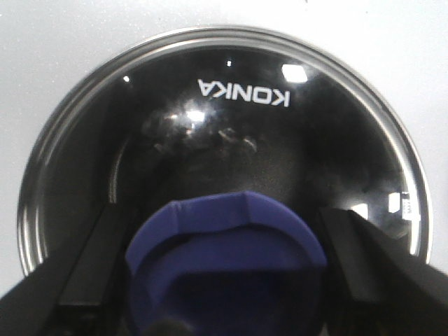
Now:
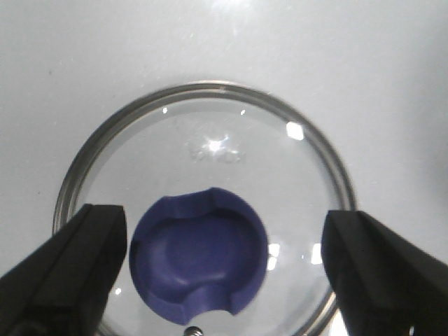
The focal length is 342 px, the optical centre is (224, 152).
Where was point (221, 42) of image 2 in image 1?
out of view
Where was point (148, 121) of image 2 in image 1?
out of view
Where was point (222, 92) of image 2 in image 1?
out of view
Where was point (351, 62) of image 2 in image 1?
out of view
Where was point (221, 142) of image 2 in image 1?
out of view
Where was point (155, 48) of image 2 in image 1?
out of view
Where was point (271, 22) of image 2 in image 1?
out of view
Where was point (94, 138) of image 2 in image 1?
out of view
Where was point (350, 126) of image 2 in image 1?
out of view
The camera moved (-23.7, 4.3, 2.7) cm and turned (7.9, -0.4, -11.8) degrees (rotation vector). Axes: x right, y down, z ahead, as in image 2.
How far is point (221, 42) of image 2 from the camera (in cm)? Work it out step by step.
Same point in image 1: out of view, so can't triangulate
Estimated depth ≈ 20.3 cm
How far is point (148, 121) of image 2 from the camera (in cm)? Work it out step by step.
Same point in image 1: out of view, so can't triangulate
Estimated depth ≈ 20.3 cm
